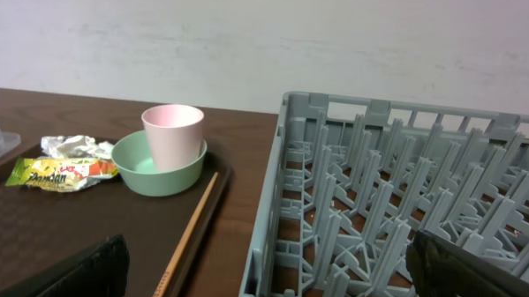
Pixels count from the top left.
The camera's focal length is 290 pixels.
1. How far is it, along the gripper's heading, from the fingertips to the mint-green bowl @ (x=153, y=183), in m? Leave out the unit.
0.215
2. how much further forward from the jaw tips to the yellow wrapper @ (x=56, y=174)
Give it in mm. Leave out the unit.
239
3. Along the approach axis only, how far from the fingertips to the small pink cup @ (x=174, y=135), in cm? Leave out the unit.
24.2
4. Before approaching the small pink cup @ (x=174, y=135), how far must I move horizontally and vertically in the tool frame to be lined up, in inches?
4.2 to the left, 2.0 down
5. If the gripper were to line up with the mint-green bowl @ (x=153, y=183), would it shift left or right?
left
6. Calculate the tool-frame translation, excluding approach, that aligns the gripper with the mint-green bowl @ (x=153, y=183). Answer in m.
0.130 to the left, 0.101 down
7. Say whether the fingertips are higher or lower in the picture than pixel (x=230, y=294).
higher
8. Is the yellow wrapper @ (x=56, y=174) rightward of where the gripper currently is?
no
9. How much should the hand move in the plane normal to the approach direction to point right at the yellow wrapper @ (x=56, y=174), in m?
0.261 to the left, 0.103 down
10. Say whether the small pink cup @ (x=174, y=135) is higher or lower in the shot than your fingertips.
higher
